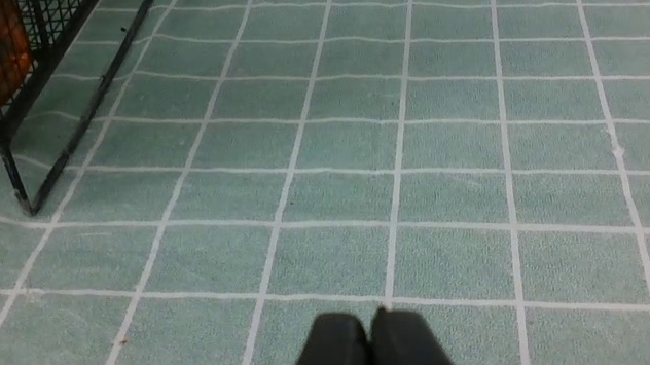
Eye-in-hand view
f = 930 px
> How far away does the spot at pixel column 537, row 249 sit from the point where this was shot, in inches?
14.3 inches.
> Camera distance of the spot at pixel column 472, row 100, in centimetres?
45.1 centimetres.
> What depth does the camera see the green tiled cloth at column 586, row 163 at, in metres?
0.405 metres.
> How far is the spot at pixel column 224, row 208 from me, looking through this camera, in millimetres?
395 millimetres.
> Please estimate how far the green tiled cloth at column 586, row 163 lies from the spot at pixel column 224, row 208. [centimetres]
15.7 centimetres.
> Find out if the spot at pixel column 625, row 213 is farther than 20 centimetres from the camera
Yes.
